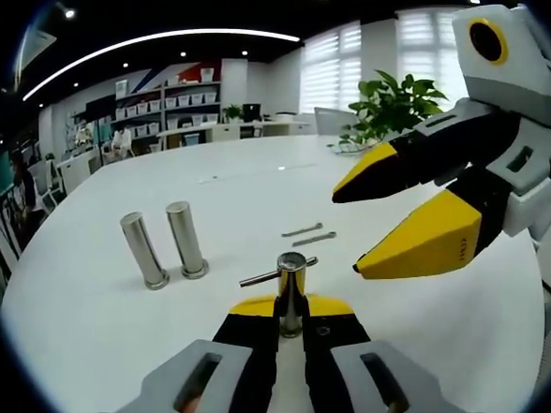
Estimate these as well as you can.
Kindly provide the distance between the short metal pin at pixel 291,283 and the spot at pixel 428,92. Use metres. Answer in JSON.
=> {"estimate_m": 0.83}
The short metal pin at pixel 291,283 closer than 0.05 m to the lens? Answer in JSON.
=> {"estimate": false}
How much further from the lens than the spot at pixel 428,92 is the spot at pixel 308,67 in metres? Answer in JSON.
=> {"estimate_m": 2.90}
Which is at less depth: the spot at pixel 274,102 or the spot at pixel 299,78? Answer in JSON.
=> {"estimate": "spot at pixel 299,78"}
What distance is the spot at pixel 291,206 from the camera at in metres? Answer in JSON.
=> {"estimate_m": 0.28}
